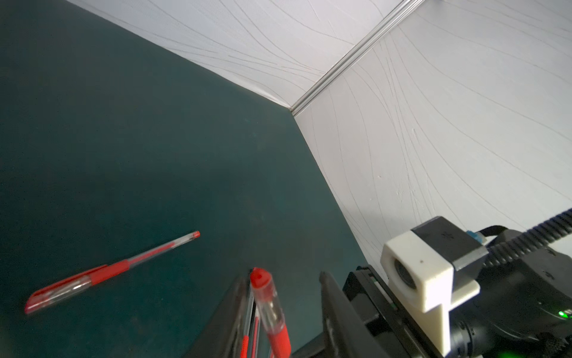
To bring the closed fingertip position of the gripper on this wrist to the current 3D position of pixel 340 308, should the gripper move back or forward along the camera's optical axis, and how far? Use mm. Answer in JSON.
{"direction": "back", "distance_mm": 23}

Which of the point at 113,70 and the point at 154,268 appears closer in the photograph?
the point at 154,268

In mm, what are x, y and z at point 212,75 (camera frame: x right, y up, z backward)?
(-178, 233, -510)

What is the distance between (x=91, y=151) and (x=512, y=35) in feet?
2.984

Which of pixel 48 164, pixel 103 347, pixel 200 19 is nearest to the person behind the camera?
pixel 103 347

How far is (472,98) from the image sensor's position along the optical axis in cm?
55.1

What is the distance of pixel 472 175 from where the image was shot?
0.546 m

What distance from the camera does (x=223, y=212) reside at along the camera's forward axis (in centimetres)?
32.8

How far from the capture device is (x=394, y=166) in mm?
655

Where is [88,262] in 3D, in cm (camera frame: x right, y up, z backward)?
(-18.2, -7.8, -18.7)

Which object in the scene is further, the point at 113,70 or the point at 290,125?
the point at 290,125

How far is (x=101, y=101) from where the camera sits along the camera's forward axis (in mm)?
269

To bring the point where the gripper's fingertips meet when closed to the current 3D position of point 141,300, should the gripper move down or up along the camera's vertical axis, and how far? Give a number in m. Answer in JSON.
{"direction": "down", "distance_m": 0.070}

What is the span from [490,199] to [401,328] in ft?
1.926

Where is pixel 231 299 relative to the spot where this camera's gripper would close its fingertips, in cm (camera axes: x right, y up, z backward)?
(-2.0, 0.5, 1.9)

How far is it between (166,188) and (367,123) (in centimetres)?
65.6

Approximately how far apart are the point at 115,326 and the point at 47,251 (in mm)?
84

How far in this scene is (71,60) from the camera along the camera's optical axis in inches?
10.44

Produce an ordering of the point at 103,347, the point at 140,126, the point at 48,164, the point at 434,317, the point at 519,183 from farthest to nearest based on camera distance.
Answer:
the point at 519,183
the point at 140,126
the point at 48,164
the point at 103,347
the point at 434,317

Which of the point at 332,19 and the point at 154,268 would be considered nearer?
the point at 154,268

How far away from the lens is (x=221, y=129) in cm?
43.1

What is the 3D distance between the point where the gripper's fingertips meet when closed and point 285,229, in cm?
33.7

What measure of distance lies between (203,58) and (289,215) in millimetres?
413

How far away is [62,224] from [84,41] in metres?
0.265

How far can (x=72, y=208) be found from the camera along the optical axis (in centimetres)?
19.7

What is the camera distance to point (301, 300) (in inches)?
14.11

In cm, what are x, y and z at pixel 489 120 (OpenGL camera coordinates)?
(54.8, 12.8, -53.0)
